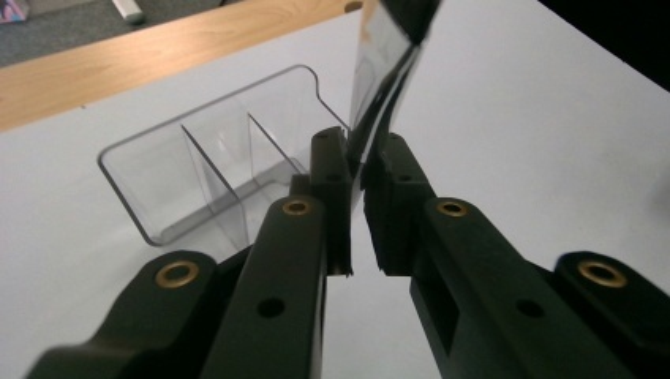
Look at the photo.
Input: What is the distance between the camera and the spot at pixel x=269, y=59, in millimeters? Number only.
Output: 359
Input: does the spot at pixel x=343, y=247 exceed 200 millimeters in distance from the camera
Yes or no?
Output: No
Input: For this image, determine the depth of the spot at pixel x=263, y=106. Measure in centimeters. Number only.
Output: 22.0
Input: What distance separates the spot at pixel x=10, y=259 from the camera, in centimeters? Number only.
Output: 22.5
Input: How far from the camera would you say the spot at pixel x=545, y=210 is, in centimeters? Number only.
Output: 31.8
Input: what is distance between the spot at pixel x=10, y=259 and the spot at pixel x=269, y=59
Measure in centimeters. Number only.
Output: 26.9
